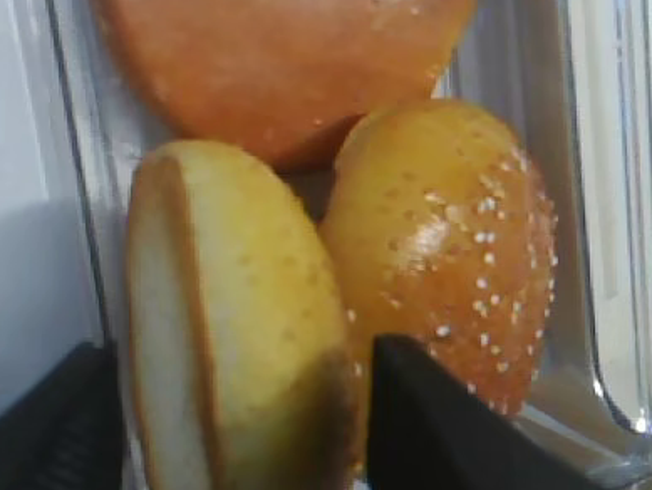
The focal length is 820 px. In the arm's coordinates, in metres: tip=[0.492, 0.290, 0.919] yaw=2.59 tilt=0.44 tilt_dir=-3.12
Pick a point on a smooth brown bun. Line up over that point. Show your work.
Smooth brown bun: pixel (275, 7)
Going straight down, the gripper lands at: (245, 428)
Offset right in the picture ≈ 0.032 m
Offset up in the picture ≈ 0.069 m
Picture right, in the arm's axes = (cos(yaw), sin(yaw)) = (cos(2.59), sin(2.59)) = (-0.852, 0.524)
Picture up, in the arm's axes = (-sin(yaw), cos(yaw)) = (-0.524, -0.852)
Move = offset right × picture right + offset up × picture up = 0.032 × (-0.852, 0.524) + 0.069 × (-0.524, -0.852) = (-0.063, -0.042) m
Target = tip + move = (0.492, 0.290) + (-0.063, -0.042) = (0.429, 0.248) m
Distance to move = √((-0.063)² + (-0.042)²) = 0.076 m
Already lined up (within 0.02 m)? 0.076 ≥ 0.02, so no
